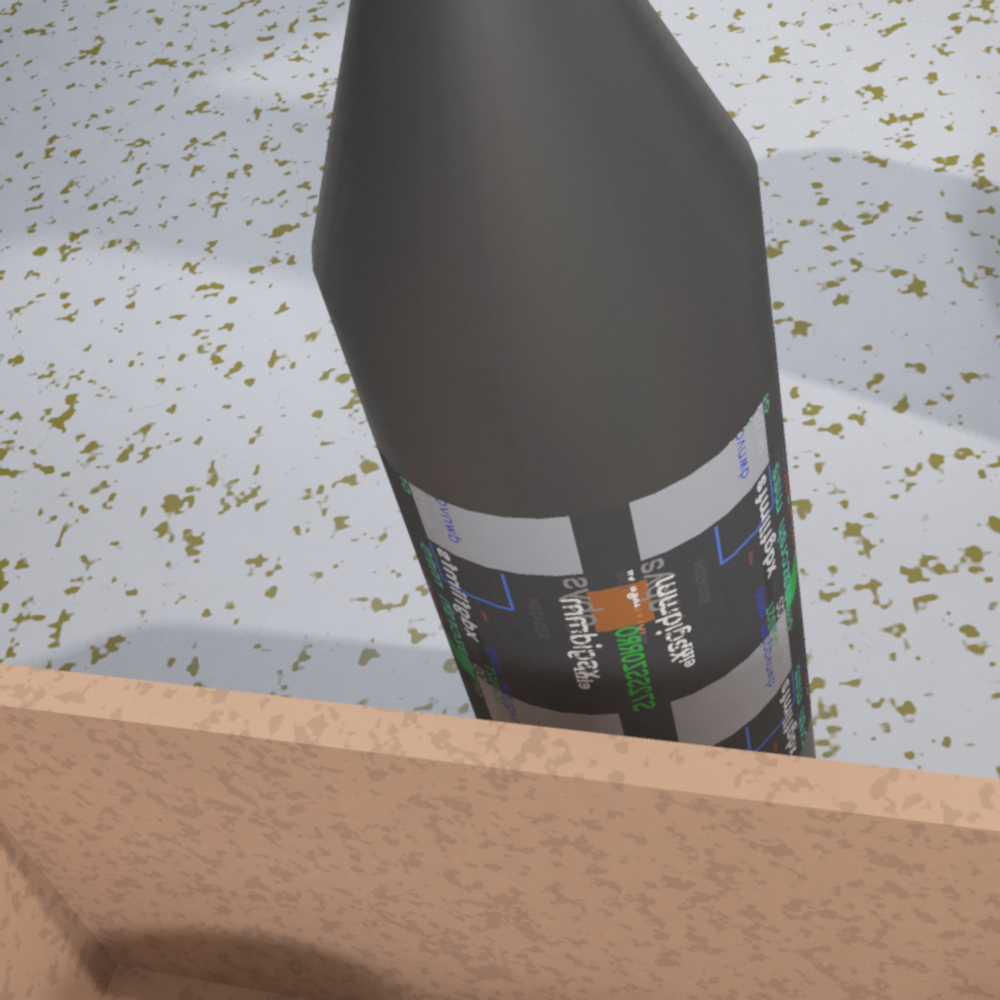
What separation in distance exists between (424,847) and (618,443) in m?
0.094

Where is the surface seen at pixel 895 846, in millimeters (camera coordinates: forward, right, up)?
(258, 64, -56)

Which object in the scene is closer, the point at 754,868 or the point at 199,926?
the point at 754,868

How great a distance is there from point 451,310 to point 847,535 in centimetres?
23.3

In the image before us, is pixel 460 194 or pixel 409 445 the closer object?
pixel 460 194

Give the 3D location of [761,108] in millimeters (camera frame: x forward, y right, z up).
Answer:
(588, 96, 144)

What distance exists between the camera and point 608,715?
31.1 centimetres

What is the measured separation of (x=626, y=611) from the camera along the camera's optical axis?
28.7 cm

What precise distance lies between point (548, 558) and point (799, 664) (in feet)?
0.287

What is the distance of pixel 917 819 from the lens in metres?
0.251

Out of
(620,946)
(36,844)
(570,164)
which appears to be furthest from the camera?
(36,844)

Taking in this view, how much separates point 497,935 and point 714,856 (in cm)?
6.7

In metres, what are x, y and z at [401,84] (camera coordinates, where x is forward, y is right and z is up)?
(0.230, -0.014, 0.060)

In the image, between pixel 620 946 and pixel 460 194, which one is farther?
pixel 620 946

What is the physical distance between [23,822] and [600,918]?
0.421 feet

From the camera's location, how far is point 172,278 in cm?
59.0

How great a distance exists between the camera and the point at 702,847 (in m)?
0.275

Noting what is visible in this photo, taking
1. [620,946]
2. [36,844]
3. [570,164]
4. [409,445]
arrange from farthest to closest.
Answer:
[36,844], [620,946], [409,445], [570,164]

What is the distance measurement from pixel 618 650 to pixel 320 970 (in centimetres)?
12.2

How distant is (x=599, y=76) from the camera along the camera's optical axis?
230mm

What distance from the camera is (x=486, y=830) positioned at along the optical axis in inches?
11.47

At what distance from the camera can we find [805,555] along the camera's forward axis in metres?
0.444

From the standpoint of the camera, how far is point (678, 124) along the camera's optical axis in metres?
0.241
